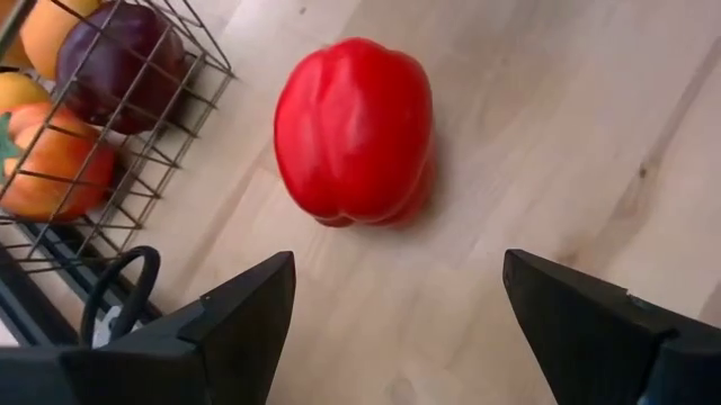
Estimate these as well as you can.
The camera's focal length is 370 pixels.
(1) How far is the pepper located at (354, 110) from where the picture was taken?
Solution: The pepper located at (354, 110) is at a depth of 0.149 m.
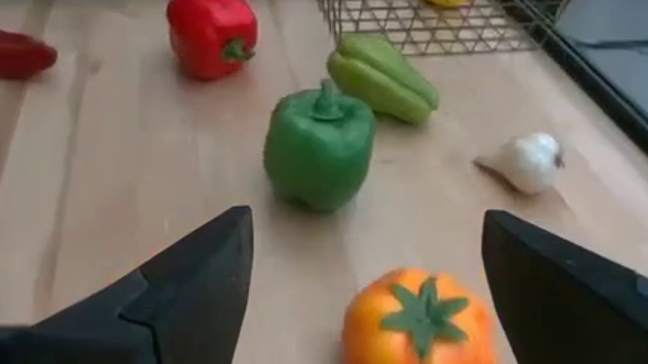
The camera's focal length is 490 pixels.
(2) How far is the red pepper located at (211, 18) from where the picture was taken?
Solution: The red pepper located at (211, 18) is at a depth of 0.425 m.
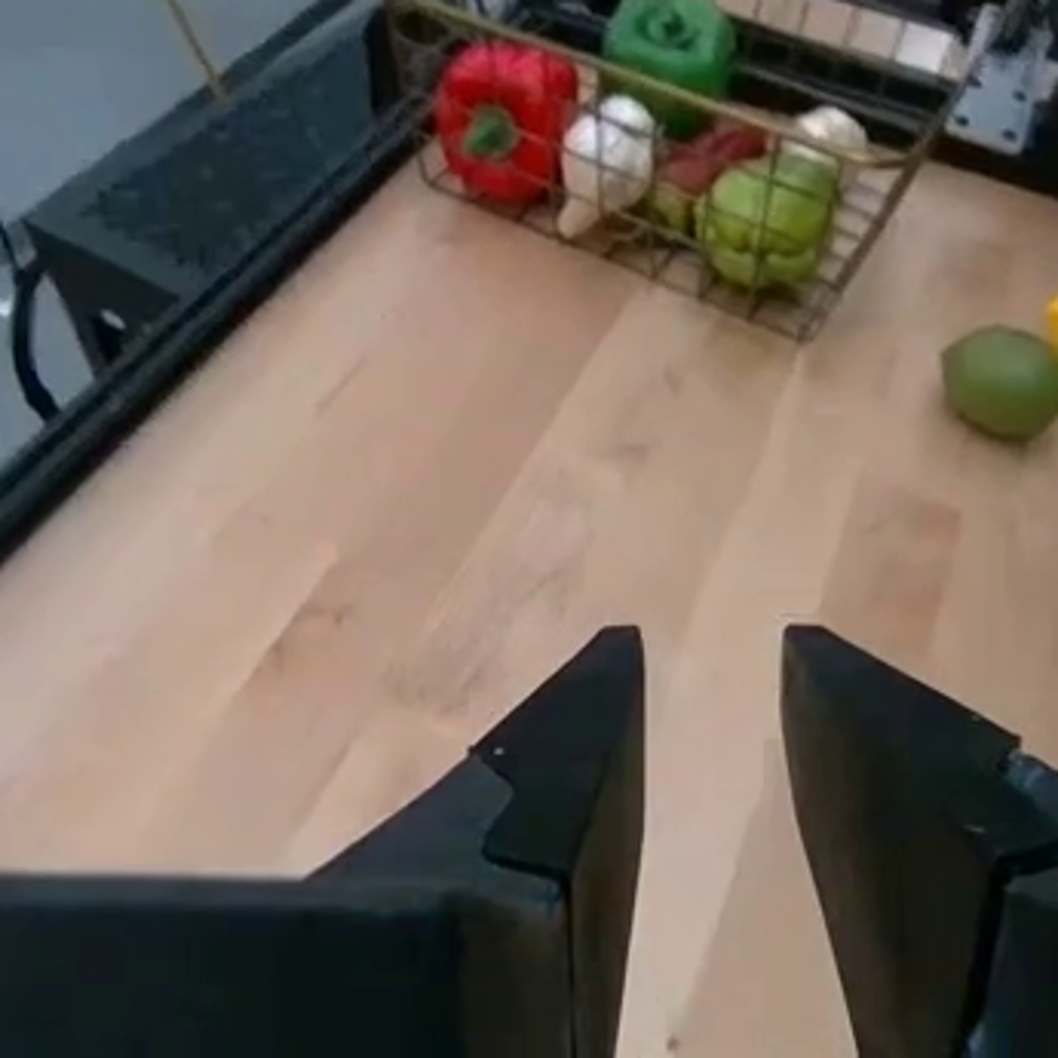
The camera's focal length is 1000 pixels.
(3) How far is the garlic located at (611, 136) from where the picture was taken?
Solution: The garlic located at (611, 136) is at a depth of 0.518 m.
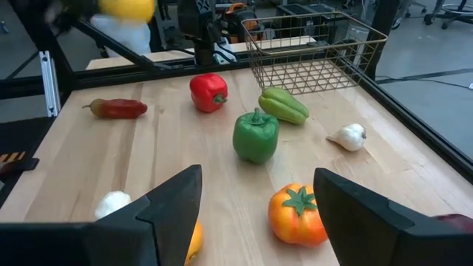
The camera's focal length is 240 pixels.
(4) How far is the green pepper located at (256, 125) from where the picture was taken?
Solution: The green pepper located at (256, 125) is at a depth of 0.379 m.
